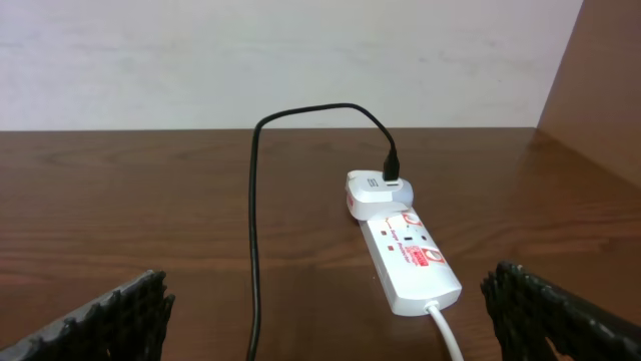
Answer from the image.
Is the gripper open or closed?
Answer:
Open
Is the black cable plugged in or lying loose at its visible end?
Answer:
Its visible end is plugged into the white adapter.
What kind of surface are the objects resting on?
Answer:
A brown wooden surface
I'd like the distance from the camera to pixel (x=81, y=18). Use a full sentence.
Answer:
From the viewpoint of this photo, pixel (x=81, y=18) is 19.0 inches away.
